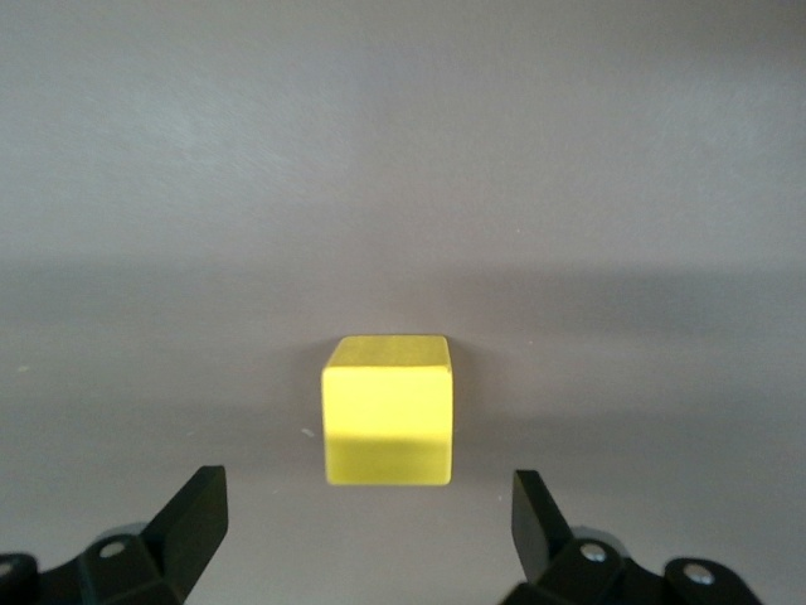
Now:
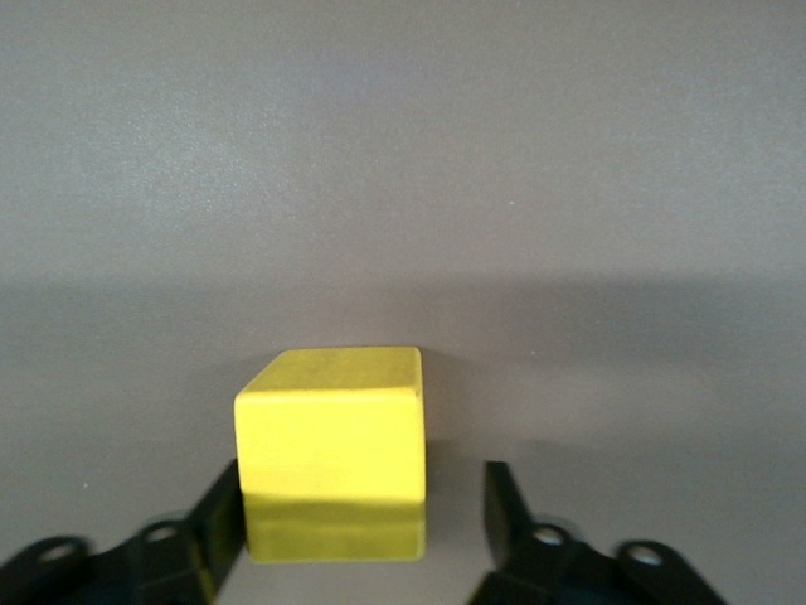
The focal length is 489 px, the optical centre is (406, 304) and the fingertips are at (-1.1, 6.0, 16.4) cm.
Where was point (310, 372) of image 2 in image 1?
[370, 353]
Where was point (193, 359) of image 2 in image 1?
[276, 341]
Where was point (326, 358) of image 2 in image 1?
[379, 343]
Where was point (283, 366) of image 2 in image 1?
[349, 348]
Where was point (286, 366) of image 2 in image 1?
[351, 348]
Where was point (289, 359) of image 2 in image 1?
[351, 343]
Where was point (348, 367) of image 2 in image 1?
[397, 350]
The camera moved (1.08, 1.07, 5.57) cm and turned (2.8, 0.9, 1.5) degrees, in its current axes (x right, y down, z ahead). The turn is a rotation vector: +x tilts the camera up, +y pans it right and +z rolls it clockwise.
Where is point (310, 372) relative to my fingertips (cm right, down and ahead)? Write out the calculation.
Same point in image 1: (370, 353)
Lens distortion: small
Without the rotation = (370, 353) rotated by (-2.8, -0.9, -1.5) degrees = (364, 378)
Parallax in x = 364 - 310 = 54 px
Pixels from centre = 364 - 406 = -42 px
Depth = (focal length · move right - pixels from centre · move ahead) / parallax = (489 · 1.08 - (-42) · 5.57) / 54 = (528.12 - (-233.94)) / 54 = 762.06 / 54 = 14.1 cm
Right of the camera = (x - centre x) · depth / focal length = (310 - 406) · 14.1 / 489 = -2.8 cm
Down from the camera = (y - centre y) · depth / focal length = (372 - 304) · 14.1 / 489 = 2.0 cm
Offset = (right, down, depth) - fingertips = (-2.8, 2.0, 14.1) - (-1.1, 6.0, 16.4) = (-1.7, -4.0, -2.3) cm
Between the fingers? no
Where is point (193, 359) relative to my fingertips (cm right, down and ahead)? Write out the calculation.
Same point in image 1: (276, 341)
Lens distortion: small
Without the rotation = (276, 341) rotated by (-2.8, -0.9, -1.5) degrees = (268, 369)
Parallax in x = 268 - 193 = 75 px
Pixels from centre = 268 - 406 = -138 px
Depth = (focal length · move right - pixels from centre · move ahead) / parallax = (489 · 1.08 - (-138) · 5.57) / 75 = (528.12 - (-768.66)) / 75 = 1296.78 / 75 = 17.3 cm
Right of the camera = (x - centre x) · depth / focal length = (193 - 406) · 17.3 / 489 = -7.5 cm
Down from the camera = (y - centre y) · depth / focal length = (359 - 304) · 17.3 / 489 = 1.9 cm
Offset = (right, down, depth) - fingertips = (-7.5, 1.9, 17.3) - (-1.1, 6.0, 16.4) = (-6.4, -4.1, 0.9) cm
Between the fingers? no
